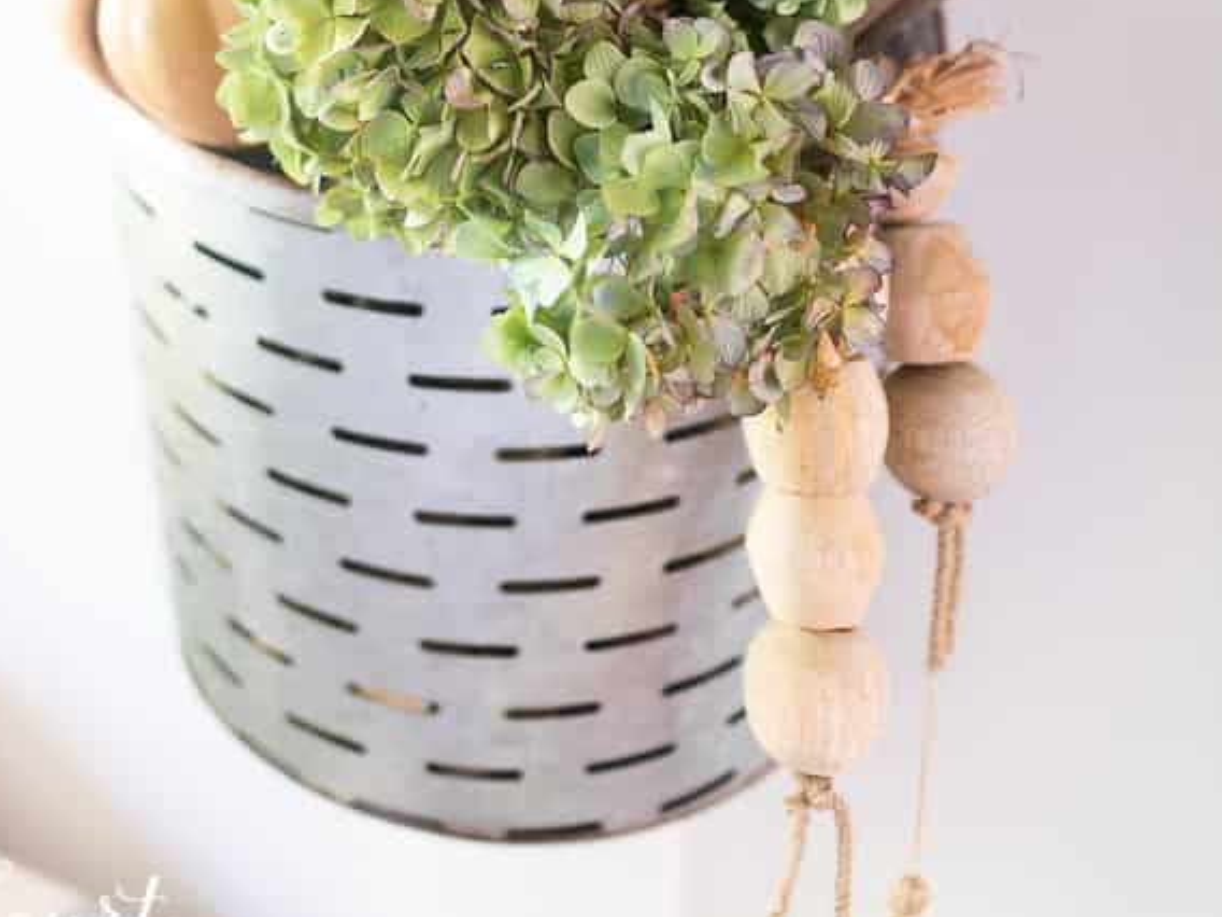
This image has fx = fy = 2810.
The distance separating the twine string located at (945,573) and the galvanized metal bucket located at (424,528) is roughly 6.3 inches.
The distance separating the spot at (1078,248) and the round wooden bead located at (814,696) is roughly 9.7 inches.
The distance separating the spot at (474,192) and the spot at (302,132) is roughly 1.9 inches.
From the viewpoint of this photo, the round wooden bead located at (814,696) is 31.7 inches away.
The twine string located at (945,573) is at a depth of 33.6 inches.
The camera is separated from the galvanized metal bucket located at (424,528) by 34.5 inches.
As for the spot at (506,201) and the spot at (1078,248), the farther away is the spot at (1078,248).
